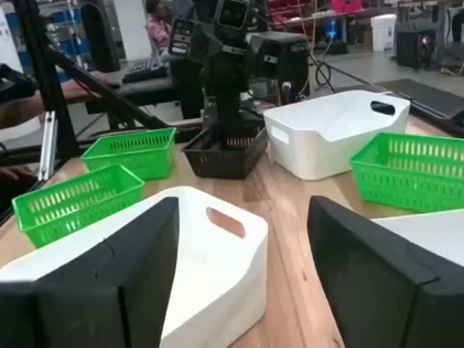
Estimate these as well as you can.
Which is closer to the end-of-arm tool, the black basket located at (223, 153) or the green basket located at (423, 172)? The green basket.
